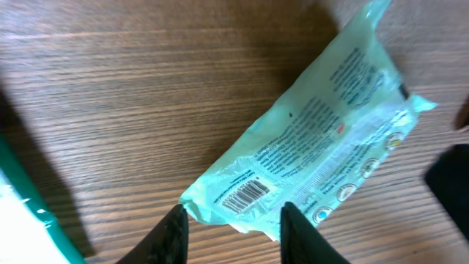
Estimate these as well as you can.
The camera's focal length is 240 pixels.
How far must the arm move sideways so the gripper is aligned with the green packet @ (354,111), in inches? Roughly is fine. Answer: 2 in to the right
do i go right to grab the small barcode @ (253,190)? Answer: yes
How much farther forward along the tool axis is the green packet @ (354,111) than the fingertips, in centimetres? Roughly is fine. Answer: 4 cm
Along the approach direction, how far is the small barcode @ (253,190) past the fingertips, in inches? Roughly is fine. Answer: 1 in
